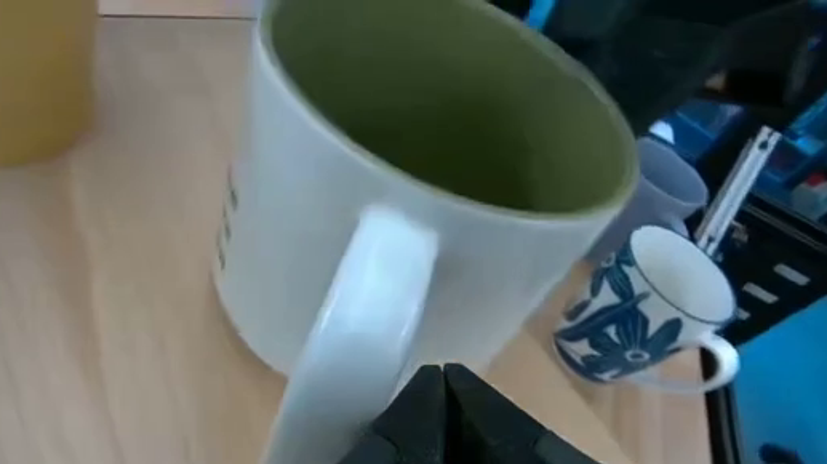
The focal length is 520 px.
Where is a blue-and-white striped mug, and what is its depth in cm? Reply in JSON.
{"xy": [650, 311], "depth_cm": 33.2}
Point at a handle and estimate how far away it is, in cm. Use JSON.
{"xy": [365, 327], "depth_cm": 8.7}
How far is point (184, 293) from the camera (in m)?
0.181
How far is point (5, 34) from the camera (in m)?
0.141
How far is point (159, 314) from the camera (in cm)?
17.3
